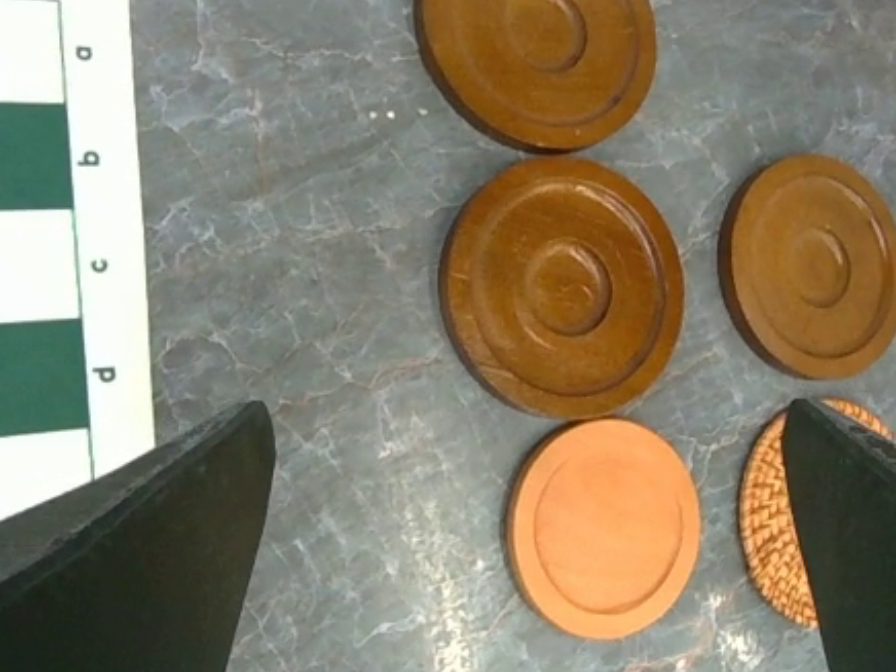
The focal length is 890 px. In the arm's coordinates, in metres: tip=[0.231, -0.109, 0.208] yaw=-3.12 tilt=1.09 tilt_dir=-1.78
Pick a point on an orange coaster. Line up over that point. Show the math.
Orange coaster: at (769, 529)
Going straight down, the gripper lands at: (311, 442)
Offset right in the picture ≈ 0.205 m
Offset up in the picture ≈ -0.038 m
Picture right, in the arm's axes = (cos(yaw), sin(yaw)) = (cos(-3.12), sin(-3.12)) = (-1.000, -0.022)
Picture up, in the arm's axes = (-sin(yaw), cos(yaw)) = (0.022, -1.000)
Move = offset right * picture right + offset up * picture up = 0.205 * (-1.000, -0.022) + (-0.038) * (0.022, -1.000) = (-0.206, 0.033) m
Target = tip + move = (0.231, -0.109) + (-0.206, 0.033) = (0.025, -0.076) m
Distance to move = sqrt((-0.206)^2 + 0.033^2) = 0.209 m
Lined up already (within 0.02 m)? 0.209 >= 0.02, so no
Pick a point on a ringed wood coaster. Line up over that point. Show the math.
Ringed wood coaster: at (533, 5)
Going straight down, the gripper lands at: (311, 442)
Offset right in the picture ≈ 0.084 m
Offset up in the picture ≈ 0.185 m
Picture right, in the arm's axes = (cos(yaw), sin(yaw)) = (cos(-3.12), sin(-3.12)) = (-1.000, -0.022)
Picture up, in the arm's axes = (-sin(yaw), cos(yaw)) = (0.022, -1.000)
Move = offset right * picture right + offset up * picture up = 0.084 * (-1.000, -0.022) + 0.185 * (0.022, -1.000) = (-0.080, -0.187) m
Target = tip + move = (0.231, -0.109) + (-0.080, -0.187) = (0.151, -0.296) m
Distance to move = sqrt((-0.080)^2 + (-0.187)^2) = 0.203 m
Lined up already (within 0.02 m)? 0.203 >= 0.02, so no
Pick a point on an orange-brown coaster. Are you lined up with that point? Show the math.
Orange-brown coaster: at (605, 502)
Going straight down, the gripper lands at: (311, 442)
Offset right in the picture ≈ 0.119 m
Offset up in the picture ≈ -0.025 m
Picture right, in the arm's axes = (cos(yaw), sin(yaw)) = (cos(-3.12), sin(-3.12)) = (-1.000, -0.022)
Picture up, in the arm's axes = (-sin(yaw), cos(yaw)) = (0.022, -1.000)
Move = offset right * picture right + offset up * picture up = 0.119 * (-1.000, -0.022) + (-0.025) * (0.022, -1.000) = (-0.120, 0.022) m
Target = tip + move = (0.231, -0.109) + (-0.120, 0.022) = (0.111, -0.087) m
Distance to move = sqrt((-0.120)^2 + 0.022^2) = 0.122 m
Lined up (within 0.02 m)? 0.122 >= 0.02, so no
